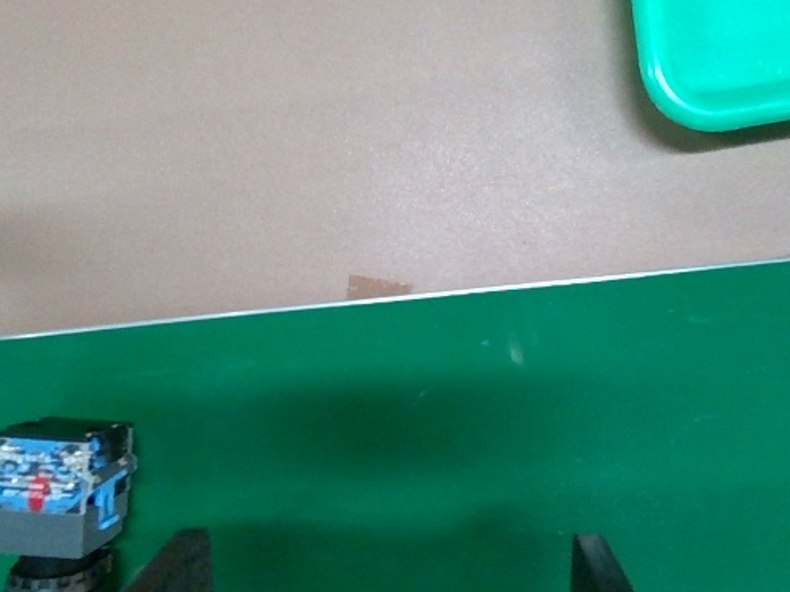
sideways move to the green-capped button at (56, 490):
Left: 11 cm
